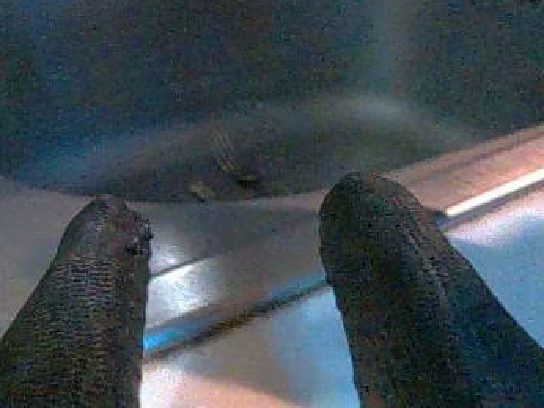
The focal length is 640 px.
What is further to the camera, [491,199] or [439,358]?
[491,199]

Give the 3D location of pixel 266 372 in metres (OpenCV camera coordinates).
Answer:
(-0.001, 0.035, 0.132)

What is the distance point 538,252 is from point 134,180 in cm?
37.1

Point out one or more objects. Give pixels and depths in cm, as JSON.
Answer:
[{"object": "fork", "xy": [231, 153], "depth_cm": 55.3}]

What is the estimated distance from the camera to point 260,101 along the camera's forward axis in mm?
582

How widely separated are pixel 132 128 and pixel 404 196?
0.45m

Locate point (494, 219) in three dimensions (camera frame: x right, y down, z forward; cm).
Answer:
(6.0, 0.4, 18.1)

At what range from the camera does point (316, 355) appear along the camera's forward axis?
0.447 feet

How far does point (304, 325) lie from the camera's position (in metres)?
0.14

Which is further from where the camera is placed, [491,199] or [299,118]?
[299,118]

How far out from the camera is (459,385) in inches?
2.57

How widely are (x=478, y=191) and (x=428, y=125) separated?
41.4 cm

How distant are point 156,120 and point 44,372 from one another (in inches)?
18.77

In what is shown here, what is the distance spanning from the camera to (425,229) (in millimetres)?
84

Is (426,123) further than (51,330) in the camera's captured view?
Yes

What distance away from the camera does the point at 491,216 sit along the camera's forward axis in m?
0.18

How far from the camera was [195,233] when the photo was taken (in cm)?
16.4

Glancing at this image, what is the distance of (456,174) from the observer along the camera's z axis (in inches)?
7.51
